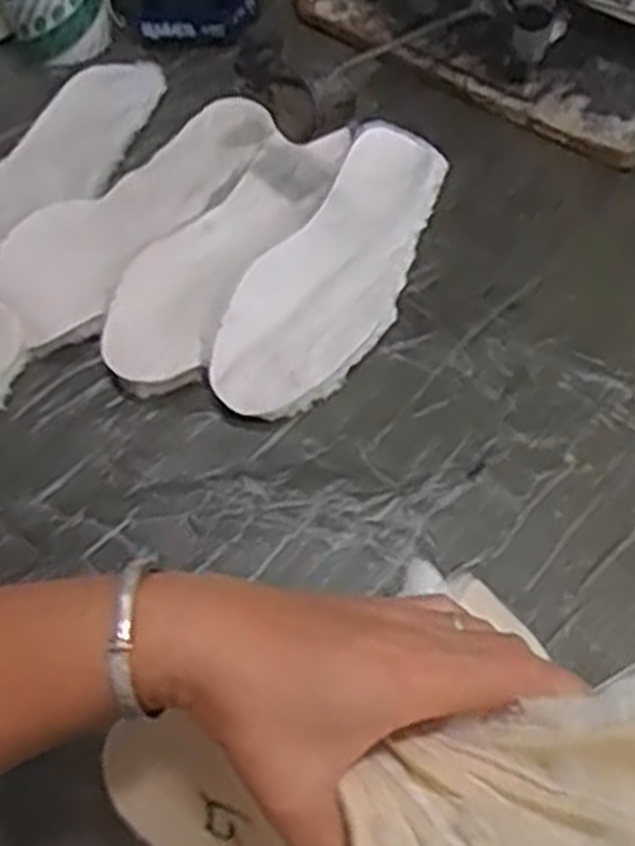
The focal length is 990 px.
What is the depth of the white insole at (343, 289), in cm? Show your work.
Edges: (436, 149), (228, 410)
Physical span ≈ 22.5 cm
Apparent span = √((436 - 228)² + (410 - 149)²) = 334 px
Distance from the camera = focal length · physical span / apparent span = 990 · 22.5 / 334 = 66.7 cm
